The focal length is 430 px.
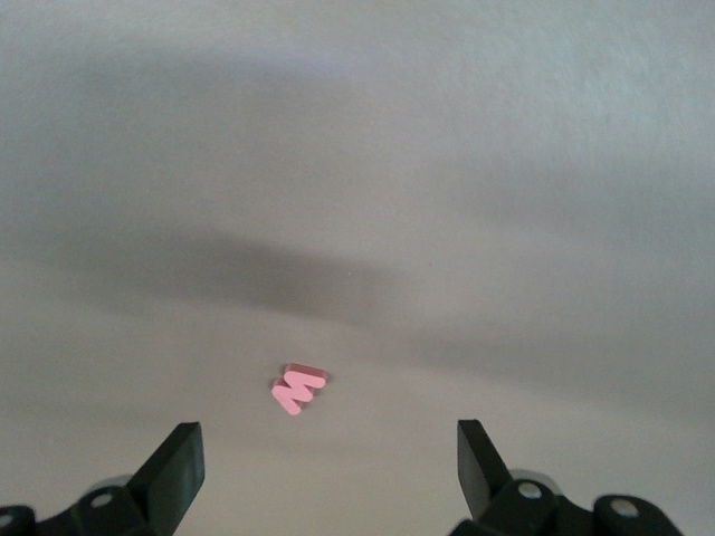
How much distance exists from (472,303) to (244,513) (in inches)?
9.32

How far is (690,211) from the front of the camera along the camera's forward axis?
0.23 meters

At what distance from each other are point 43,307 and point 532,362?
29.6 cm

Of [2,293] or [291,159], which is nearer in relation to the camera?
[291,159]

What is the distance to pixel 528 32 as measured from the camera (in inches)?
7.65

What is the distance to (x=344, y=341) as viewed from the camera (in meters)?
0.26

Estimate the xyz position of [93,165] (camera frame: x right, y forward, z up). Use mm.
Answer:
(-137, 220, 53)

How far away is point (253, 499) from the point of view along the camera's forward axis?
1.044ft

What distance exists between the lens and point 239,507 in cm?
32.2

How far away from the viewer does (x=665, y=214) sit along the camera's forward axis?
0.747ft

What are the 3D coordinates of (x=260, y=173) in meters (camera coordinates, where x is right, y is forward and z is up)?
(-0.051, 0.221, 0.049)

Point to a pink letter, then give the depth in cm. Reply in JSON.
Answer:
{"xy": [298, 389], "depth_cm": 26.6}

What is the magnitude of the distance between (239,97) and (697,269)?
263 mm

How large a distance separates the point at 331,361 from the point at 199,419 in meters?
0.10

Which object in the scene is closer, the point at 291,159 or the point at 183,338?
the point at 291,159

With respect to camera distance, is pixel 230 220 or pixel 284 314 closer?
pixel 230 220

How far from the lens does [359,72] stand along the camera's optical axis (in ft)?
0.66

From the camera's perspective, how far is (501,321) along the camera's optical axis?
25.5 cm
